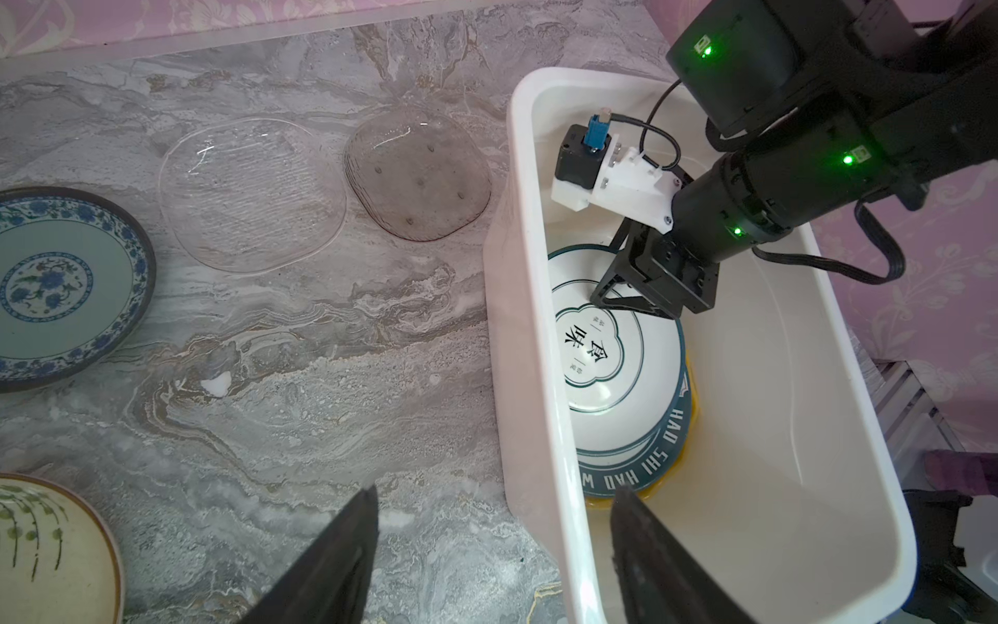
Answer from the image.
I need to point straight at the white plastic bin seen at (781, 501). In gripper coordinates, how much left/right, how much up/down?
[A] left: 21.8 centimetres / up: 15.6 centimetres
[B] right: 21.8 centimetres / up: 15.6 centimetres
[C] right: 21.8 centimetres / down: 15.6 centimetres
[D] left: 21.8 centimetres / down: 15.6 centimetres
C
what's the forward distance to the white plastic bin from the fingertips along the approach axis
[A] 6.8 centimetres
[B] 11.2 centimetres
B
